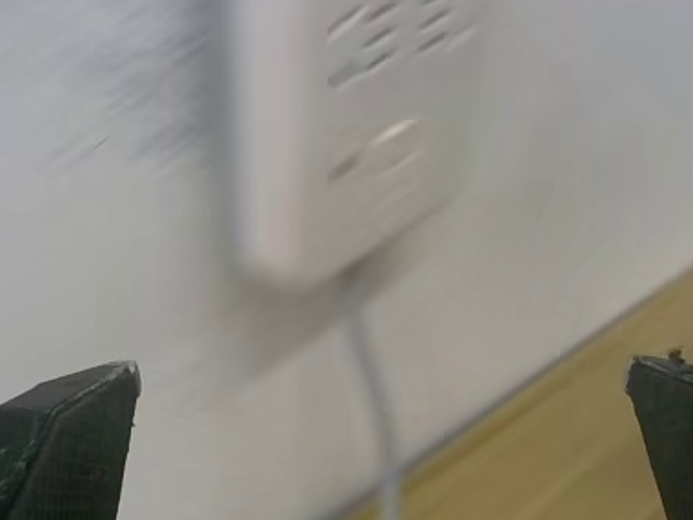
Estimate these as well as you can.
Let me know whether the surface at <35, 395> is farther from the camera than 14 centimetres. No
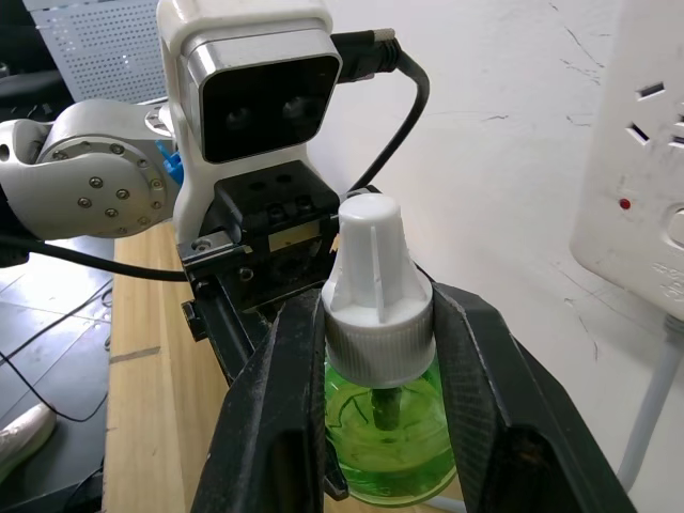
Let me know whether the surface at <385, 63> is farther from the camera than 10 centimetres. Yes
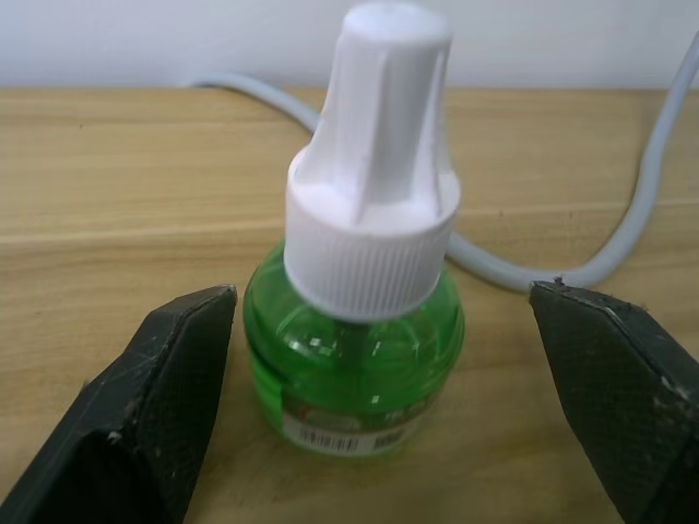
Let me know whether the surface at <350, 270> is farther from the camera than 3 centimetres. Yes
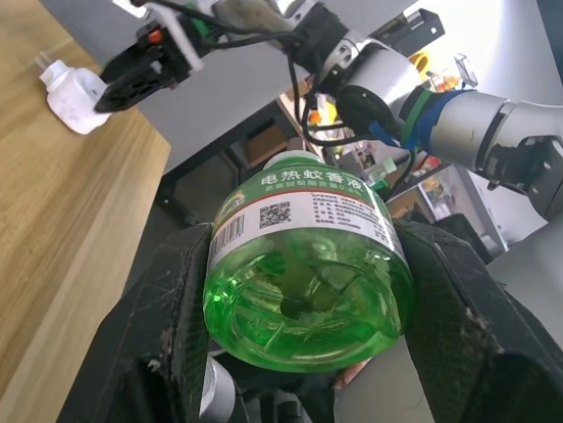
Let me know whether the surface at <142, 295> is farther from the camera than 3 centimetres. Yes
